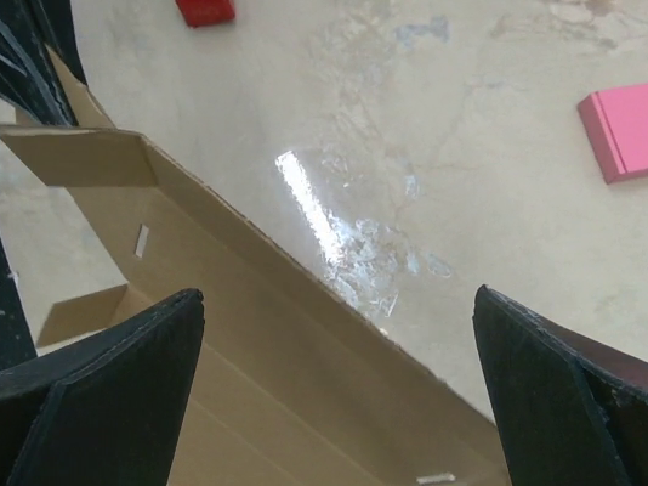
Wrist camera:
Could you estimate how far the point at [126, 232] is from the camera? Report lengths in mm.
Roughly 218 mm.

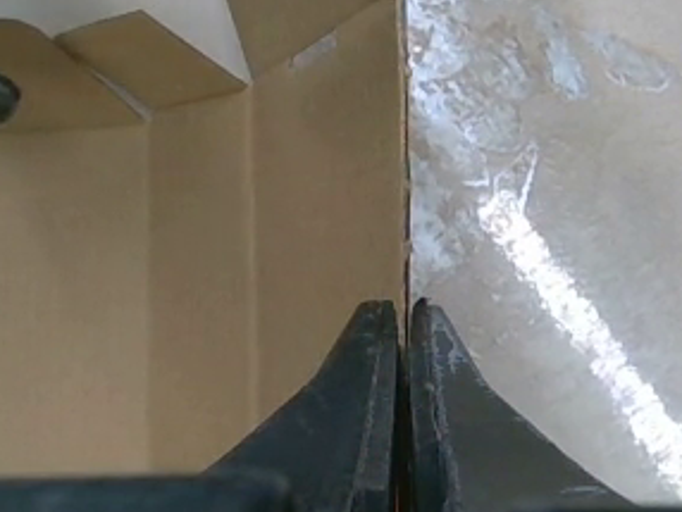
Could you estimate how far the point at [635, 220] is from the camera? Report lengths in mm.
Roughly 289 mm.

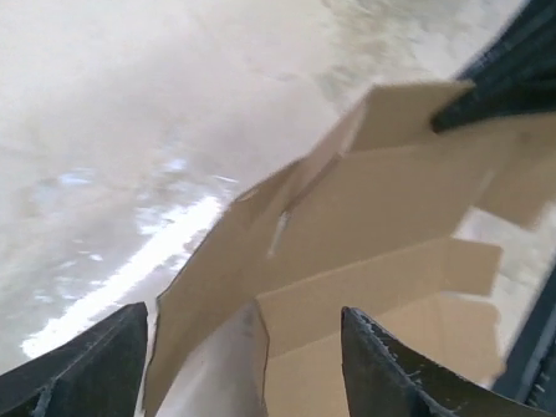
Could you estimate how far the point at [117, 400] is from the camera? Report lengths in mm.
Roughly 115 mm.

